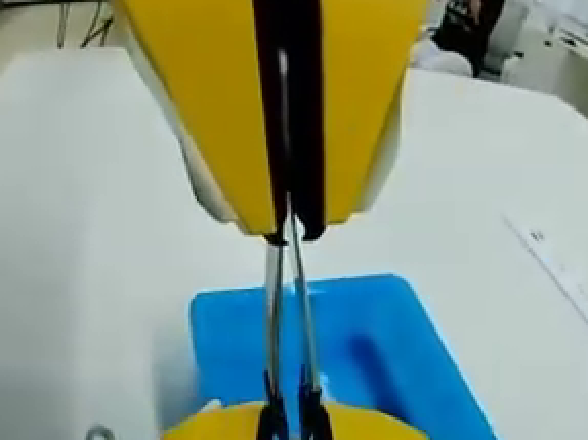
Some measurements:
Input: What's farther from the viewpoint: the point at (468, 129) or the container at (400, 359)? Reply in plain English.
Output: Probably the point at (468, 129).
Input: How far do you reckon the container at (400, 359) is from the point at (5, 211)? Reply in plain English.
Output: Roughly 30.8 cm in a straight line.
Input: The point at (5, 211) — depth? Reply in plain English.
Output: About 29.0 cm from the camera.
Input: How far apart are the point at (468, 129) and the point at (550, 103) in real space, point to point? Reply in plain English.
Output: About 46.0 cm.
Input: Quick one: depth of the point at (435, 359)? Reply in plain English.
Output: 20.5 cm.
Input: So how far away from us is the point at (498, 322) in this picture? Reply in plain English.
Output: 29.7 cm.
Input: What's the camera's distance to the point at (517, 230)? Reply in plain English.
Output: 40.0 cm.
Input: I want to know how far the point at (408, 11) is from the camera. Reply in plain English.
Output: Maybe 5.5 cm.
